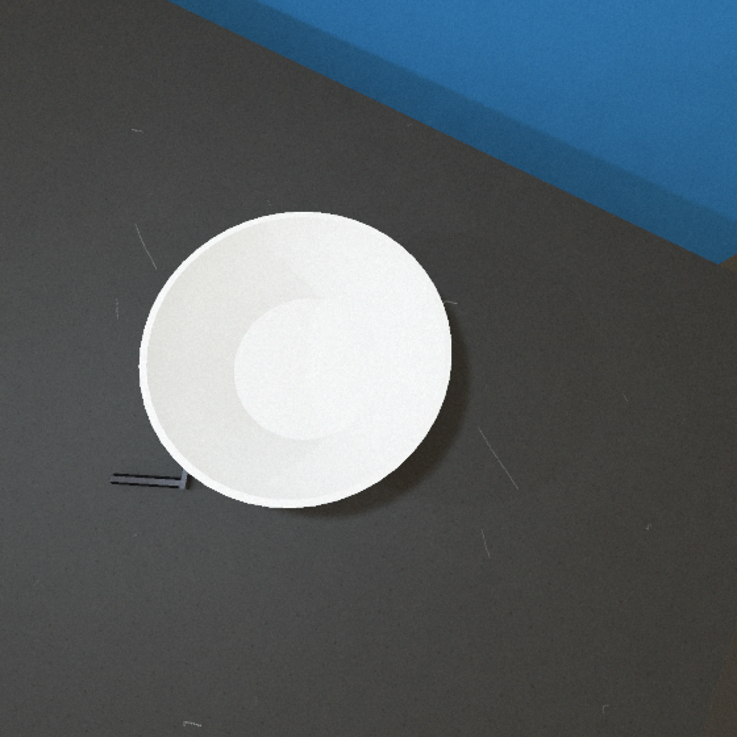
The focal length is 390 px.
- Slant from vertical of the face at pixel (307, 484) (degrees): 36 deg
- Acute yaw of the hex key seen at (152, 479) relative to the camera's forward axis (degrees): 87 deg
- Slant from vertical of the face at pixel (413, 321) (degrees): 38 deg
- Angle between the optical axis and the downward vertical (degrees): 16 deg
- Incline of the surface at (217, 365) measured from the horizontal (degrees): 48 deg
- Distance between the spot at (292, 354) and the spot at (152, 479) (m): 0.147 m
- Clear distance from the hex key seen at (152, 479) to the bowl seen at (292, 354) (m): 0.038 m
